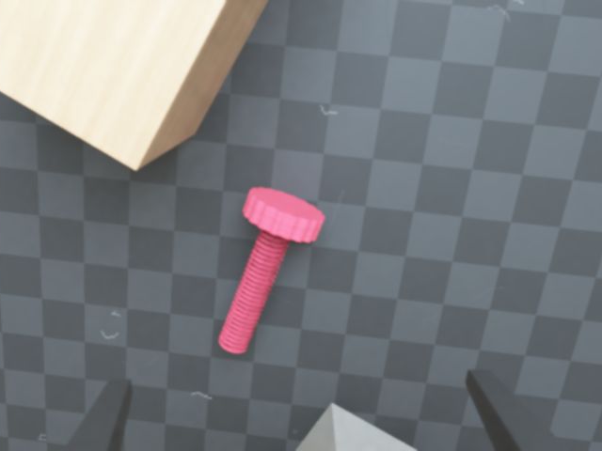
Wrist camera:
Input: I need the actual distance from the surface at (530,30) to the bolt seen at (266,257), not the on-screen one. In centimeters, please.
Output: 10.1
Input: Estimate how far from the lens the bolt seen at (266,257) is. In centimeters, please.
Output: 16.0
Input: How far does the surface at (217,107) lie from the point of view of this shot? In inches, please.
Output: 6.4
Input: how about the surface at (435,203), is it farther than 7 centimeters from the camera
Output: yes
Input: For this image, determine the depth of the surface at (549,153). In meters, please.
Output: 0.167
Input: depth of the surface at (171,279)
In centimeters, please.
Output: 17.9
